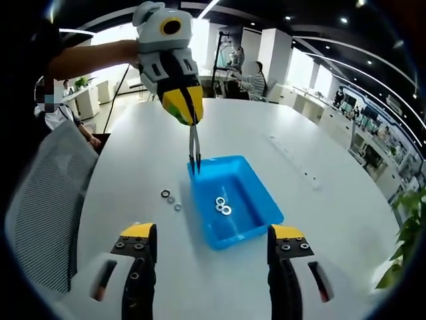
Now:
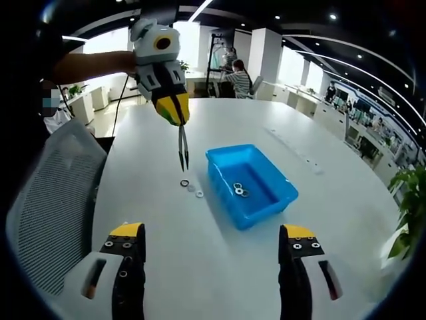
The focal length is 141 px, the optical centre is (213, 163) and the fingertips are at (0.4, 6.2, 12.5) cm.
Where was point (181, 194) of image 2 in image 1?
[160, 205]
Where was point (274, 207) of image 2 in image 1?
[257, 231]
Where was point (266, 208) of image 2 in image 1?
[247, 231]
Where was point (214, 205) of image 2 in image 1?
[192, 221]
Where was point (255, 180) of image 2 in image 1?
[241, 196]
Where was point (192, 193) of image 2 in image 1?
[171, 205]
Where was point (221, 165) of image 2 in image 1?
[205, 176]
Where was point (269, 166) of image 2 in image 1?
[256, 182]
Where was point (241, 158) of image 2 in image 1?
[229, 170]
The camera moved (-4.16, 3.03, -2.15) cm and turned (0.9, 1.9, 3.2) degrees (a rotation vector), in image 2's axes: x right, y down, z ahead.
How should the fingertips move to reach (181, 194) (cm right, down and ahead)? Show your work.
In image 1: (160, 205)
Lens distortion: too large to triangulate
Estimated depth ≈ 26.1 cm
Right of the camera ≈ -6.2 cm
Down from the camera ≈ 6.0 cm
Offset = (right, down, depth) − fingertips = (-6.2, 6.0, 26.1) − (0.4, 6.2, 12.5) = (-6.6, -0.2, 13.6) cm
Would the fingertips close on that exact spot? no
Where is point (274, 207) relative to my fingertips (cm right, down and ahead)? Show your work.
In image 1: (257, 231)
Lens distortion: too large to triangulate
Estimated depth ≈ 19.2 cm
Right of the camera ≈ 9.2 cm
Down from the camera ≈ 6.8 cm
Offset = (right, down, depth) − fingertips = (9.2, 6.8, 19.2) − (0.4, 6.2, 12.5) = (8.8, 0.6, 6.7) cm
Would the fingertips close on that exact spot? no
